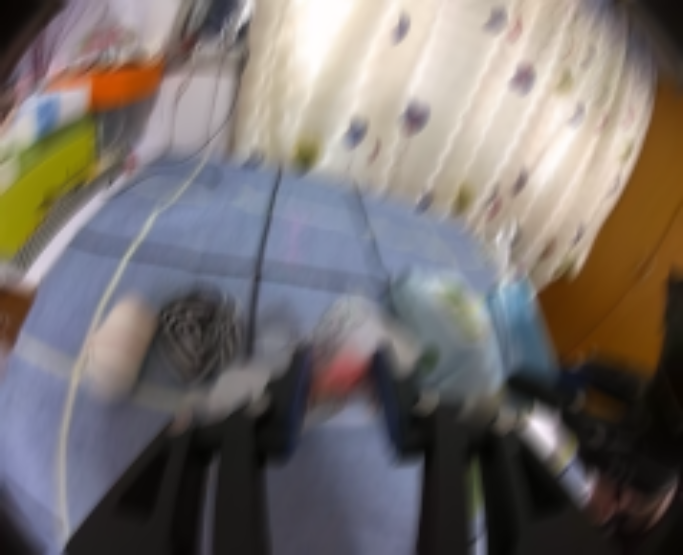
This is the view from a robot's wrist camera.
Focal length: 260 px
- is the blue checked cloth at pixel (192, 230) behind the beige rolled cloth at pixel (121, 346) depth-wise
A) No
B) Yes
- B
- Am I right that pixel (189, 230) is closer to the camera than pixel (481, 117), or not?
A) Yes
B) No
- A
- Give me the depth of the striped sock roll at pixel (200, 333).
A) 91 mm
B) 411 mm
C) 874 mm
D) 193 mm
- D
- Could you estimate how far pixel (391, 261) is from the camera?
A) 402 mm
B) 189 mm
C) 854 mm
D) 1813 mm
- A
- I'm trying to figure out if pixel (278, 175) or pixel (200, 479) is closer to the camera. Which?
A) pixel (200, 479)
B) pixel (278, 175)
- A
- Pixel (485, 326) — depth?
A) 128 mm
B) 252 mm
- B
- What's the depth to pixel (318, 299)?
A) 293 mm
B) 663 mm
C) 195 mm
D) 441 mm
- A
